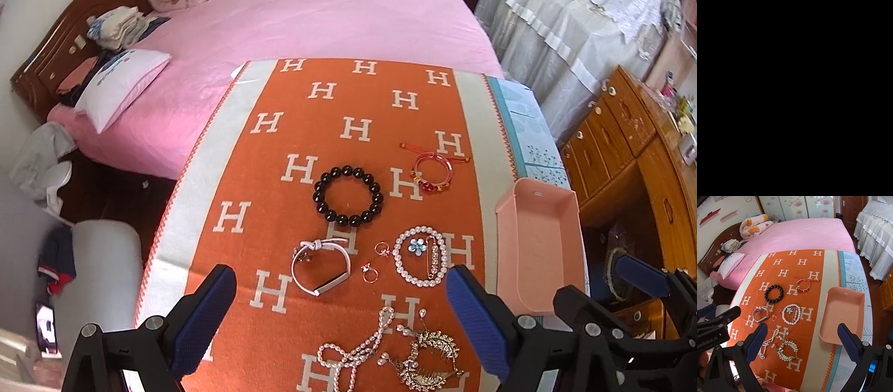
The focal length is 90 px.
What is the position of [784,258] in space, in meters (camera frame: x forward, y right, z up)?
(0.604, -0.075, 0.245)

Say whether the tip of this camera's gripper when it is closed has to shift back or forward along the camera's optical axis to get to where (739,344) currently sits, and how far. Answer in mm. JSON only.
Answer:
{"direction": "back", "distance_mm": 53}

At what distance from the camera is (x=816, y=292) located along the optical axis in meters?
0.40

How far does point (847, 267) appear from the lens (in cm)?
44.6

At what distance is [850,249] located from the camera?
74.7 centimetres

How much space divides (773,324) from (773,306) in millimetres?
84

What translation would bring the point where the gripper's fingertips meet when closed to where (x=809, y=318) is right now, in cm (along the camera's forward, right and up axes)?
(22.2, 4.4, -5.2)

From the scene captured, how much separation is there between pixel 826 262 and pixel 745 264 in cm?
101.2

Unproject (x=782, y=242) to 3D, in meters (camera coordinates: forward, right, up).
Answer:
(1.107, -0.183, 0.698)

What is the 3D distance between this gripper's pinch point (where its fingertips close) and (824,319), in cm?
21.4

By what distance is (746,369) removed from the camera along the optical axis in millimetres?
45

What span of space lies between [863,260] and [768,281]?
6.167 feet

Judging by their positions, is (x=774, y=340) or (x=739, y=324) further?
(x=739, y=324)

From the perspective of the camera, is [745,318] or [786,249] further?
[786,249]

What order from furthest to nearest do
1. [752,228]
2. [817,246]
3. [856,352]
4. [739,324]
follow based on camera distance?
1. [752,228]
2. [817,246]
3. [739,324]
4. [856,352]

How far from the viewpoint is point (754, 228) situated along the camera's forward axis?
162.4cm

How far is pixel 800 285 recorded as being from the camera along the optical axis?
1.457 feet

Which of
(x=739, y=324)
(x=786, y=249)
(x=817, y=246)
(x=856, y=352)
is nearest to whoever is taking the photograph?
(x=856, y=352)

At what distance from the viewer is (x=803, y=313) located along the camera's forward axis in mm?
365

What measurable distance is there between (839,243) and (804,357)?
1.07m

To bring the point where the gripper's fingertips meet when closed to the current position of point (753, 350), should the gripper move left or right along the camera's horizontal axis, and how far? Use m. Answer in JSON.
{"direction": "left", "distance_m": 0.056}

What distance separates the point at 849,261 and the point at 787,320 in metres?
0.48

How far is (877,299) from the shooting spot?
97.4 cm

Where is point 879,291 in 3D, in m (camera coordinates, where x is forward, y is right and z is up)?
(1.027, 1.366, 0.076)

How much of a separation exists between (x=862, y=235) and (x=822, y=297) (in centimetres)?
208.0

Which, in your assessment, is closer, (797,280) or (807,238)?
(797,280)

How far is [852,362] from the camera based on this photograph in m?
0.21
